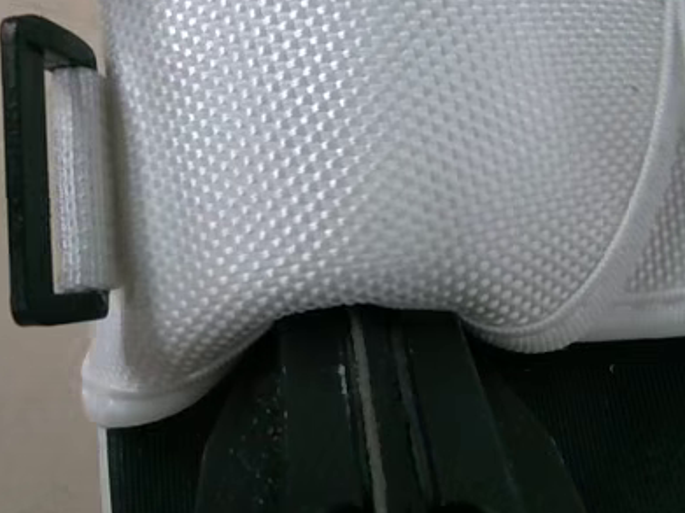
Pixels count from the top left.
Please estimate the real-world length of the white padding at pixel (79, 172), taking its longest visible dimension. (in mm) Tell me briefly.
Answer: 25 mm end to end.
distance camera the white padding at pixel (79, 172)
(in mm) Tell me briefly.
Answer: Around 76 mm.
